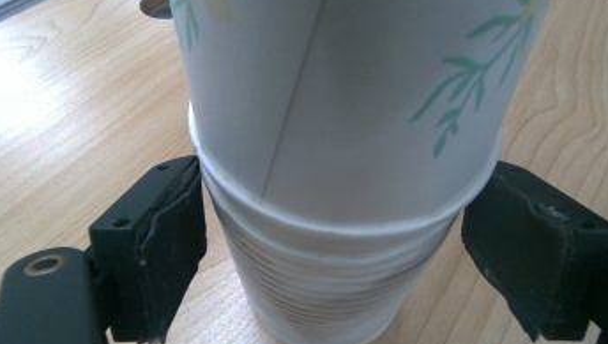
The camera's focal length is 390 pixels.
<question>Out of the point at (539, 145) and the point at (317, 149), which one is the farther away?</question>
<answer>point at (539, 145)</answer>
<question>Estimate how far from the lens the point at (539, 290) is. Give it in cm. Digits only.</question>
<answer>7.6</answer>
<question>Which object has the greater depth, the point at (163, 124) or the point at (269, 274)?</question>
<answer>point at (163, 124)</answer>
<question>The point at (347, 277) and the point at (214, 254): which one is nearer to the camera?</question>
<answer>point at (347, 277)</answer>
